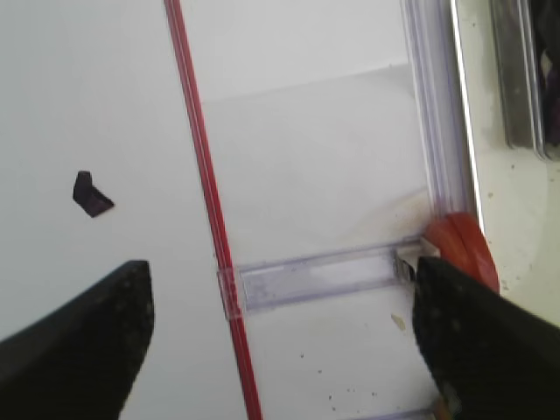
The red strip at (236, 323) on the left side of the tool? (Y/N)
Y
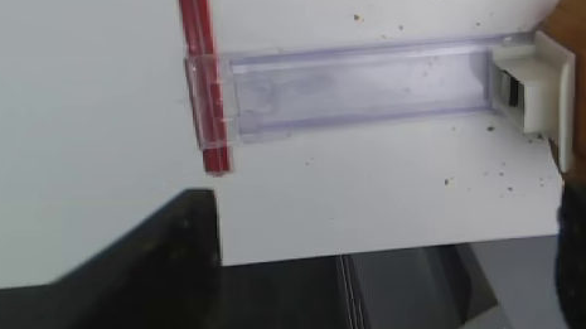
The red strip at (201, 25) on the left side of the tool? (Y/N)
Y
